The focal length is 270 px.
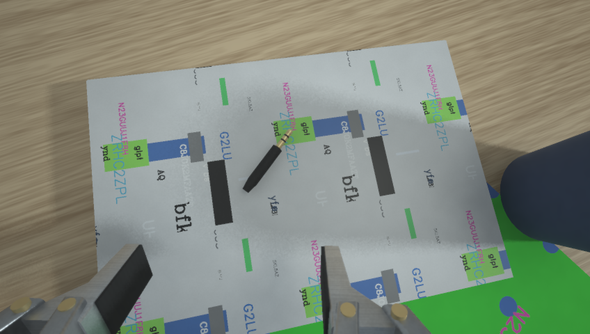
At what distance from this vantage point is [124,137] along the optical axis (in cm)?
16.0

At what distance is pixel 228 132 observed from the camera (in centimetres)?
16.6

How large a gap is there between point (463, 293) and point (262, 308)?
13.2 cm

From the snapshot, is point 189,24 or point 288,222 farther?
point 189,24

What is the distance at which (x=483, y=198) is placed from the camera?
0.173 meters

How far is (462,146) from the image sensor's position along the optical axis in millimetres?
178

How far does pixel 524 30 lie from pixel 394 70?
0.131m

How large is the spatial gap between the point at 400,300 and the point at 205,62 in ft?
0.654

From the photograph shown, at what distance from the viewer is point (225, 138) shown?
0.542ft

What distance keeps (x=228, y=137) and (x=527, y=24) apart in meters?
0.255

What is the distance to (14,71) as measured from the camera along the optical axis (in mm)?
177

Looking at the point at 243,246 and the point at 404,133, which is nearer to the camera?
the point at 243,246

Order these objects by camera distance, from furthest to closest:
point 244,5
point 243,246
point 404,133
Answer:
point 244,5 > point 404,133 > point 243,246

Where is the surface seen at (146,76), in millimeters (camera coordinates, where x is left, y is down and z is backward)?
(92, -56, -167)

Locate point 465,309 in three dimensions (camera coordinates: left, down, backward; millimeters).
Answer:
(-112, 93, -176)

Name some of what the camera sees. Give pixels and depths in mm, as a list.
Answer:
- plug (266, 163): 158 mm
- book (327, 184): 166 mm

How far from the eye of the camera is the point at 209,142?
16.4 centimetres

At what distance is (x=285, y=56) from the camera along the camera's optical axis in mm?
195
